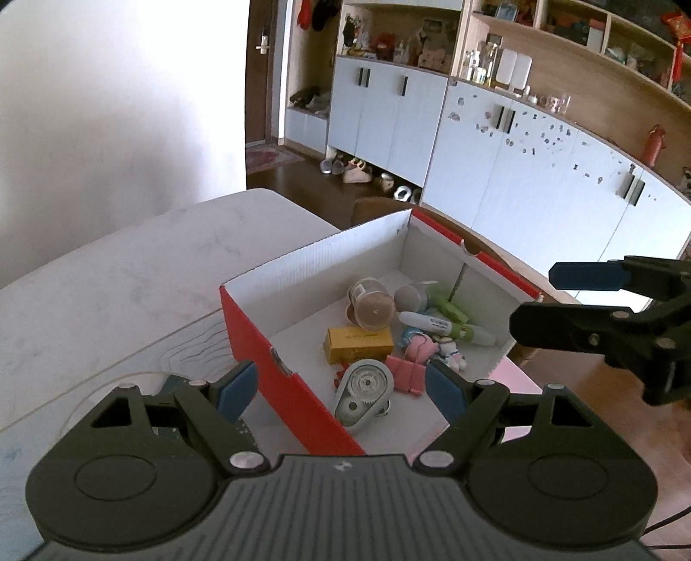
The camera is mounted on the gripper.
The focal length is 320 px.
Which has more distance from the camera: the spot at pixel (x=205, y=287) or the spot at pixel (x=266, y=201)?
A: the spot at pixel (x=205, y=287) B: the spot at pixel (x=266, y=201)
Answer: B
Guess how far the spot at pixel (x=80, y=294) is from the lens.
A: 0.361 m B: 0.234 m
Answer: A
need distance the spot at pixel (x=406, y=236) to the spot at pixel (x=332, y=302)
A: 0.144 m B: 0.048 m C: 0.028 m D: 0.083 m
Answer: A
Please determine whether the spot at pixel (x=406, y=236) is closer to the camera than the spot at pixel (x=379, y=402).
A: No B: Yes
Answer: A
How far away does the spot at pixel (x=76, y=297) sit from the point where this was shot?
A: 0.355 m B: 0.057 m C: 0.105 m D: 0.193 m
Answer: A
